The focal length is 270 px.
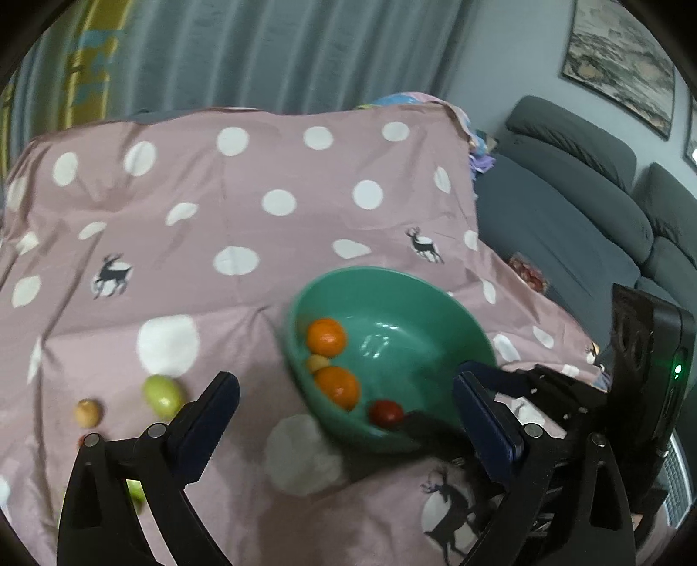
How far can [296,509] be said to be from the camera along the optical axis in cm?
15.4

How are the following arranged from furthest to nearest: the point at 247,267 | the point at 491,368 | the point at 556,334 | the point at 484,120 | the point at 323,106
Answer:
1. the point at 484,120
2. the point at 323,106
3. the point at 556,334
4. the point at 247,267
5. the point at 491,368

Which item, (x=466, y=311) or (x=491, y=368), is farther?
(x=466, y=311)

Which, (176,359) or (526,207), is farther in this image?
(526,207)

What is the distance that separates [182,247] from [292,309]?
26.1 centimetres

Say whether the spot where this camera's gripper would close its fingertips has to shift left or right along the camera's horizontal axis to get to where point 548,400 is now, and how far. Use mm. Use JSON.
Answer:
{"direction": "right", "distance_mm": 133}

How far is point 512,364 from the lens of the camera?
35.0 centimetres

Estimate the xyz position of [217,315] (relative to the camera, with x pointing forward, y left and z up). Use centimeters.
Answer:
(25.8, 13.5, -1.9)

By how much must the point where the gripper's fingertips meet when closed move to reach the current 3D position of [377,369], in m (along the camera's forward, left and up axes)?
(0.165, -0.035, -0.047)

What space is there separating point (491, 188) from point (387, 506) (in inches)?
32.47

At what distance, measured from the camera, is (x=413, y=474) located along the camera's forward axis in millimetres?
183

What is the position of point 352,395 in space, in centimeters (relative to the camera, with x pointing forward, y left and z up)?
(22.6, -0.5, -8.7)

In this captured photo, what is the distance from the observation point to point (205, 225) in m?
0.405

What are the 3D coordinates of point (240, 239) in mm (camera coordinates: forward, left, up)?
(410, 173, 95)

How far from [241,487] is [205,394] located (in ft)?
0.450

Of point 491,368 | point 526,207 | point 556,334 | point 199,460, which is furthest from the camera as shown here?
point 526,207

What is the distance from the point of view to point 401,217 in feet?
1.923

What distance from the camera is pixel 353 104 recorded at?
91.3 cm

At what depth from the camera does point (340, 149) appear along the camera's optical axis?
1.822ft

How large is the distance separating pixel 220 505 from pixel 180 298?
0.243 meters

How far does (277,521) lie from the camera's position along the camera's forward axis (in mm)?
145

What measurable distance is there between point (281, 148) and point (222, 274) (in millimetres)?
341

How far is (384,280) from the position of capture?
314 mm

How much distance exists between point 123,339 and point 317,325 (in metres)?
0.208

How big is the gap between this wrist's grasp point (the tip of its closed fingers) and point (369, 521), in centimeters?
12.4

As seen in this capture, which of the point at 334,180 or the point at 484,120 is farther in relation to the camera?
the point at 484,120

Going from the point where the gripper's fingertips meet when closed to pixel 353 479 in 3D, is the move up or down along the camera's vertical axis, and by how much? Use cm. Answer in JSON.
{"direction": "down", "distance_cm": 9.9}
